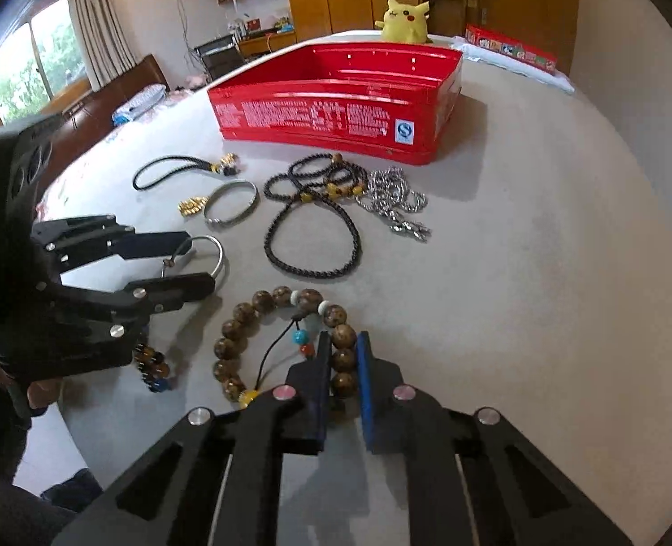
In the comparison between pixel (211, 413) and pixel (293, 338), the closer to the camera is pixel (211, 413).
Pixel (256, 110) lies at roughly 23.0 cm from the camera.
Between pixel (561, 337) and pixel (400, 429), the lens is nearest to pixel (400, 429).
